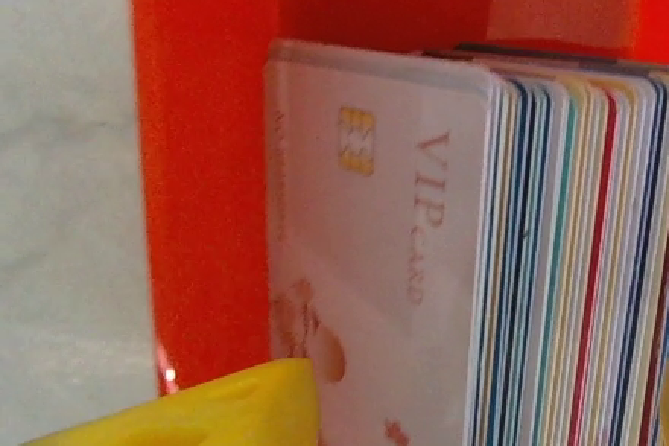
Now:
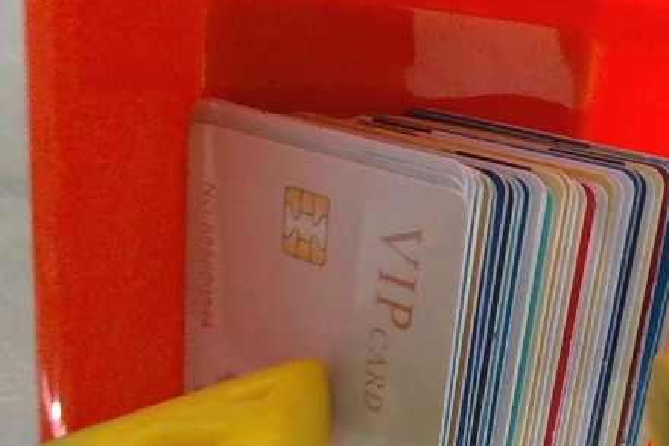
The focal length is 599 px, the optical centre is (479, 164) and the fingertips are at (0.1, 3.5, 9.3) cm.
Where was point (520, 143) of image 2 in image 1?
[553, 62]
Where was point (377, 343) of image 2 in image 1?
[417, 241]
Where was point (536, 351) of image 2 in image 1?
[566, 251]
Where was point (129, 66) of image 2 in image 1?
[210, 7]
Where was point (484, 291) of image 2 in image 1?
[513, 191]
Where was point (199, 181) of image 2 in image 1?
[272, 111]
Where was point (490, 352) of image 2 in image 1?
[522, 251]
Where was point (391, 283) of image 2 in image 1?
[426, 185]
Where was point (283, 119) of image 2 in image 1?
[340, 48]
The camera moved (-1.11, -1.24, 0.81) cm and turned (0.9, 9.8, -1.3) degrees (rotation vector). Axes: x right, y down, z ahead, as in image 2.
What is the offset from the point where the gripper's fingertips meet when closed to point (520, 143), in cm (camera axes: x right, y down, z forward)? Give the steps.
Same point in image 1: (553, 62)
Lens distortion: small
With the camera's turn undone = (553, 62) rotated by (-0.9, -9.8, 1.3) degrees = (452, 73)
Parallax in y = 73 − 143 = -70 px
Pixels from centre = 73 − 164 = -91 px
Depth = (focal length × move down − pixels from centre × move ahead) ÷ parallax = (599 × (-1.24) − (-91) × 0.81) ÷ (-70) = (-742.76 − (-73.71)) ÷ (-70) = -669.05 ÷ (-70) = 9.6 cm
Right of the camera = (x − centre x) × depth ÷ focal length = (520 − 479) × 9.6 ÷ 599 = 0.7 cm
Down from the camera = (y − centre y) × depth ÷ focal length = (143 − 164) × 9.6 ÷ 599 = -0.3 cm
From the fingertips = (right, down, depth) − fingertips = (0.7, -0.3, 9.6) − (0.1, 3.5, 9.3) = (0.6, -3.8, 0.3) cm
Would closing now pinch that exact spot? no
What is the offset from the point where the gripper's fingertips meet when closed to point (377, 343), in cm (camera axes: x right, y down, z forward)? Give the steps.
Same point in image 1: (417, 241)
Lens distortion: small
With the camera's turn undone = (417, 241) rotated by (-0.9, -9.8, 1.3) degrees = (308, 251)
Parallax in y = 251 − 343 = -92 px
Pixels from centre = 251 − 164 = 87 px
Depth = (focal length × move down − pixels from centre × move ahead) ÷ parallax = (599 × (-1.24) − 87 × 0.81) ÷ (-92) = (-742.76 − 70.47) ÷ (-92) = -813.23 ÷ (-92) = 8.8 cm
Right of the camera = (x − centre x) × depth ÷ focal length = (377 − 479) × 8.8 ÷ 599 = -1.5 cm
Down from the camera = (y − centre y) × depth ÷ focal length = (343 − 164) × 8.8 ÷ 599 = 2.6 cm
From the fingertips = (right, down, depth) − fingertips = (-1.5, 2.6, 8.8) − (0.1, 3.5, 9.3) = (-1.6, -0.9, -0.5) cm
Would closing now pinch that exact spot? yes
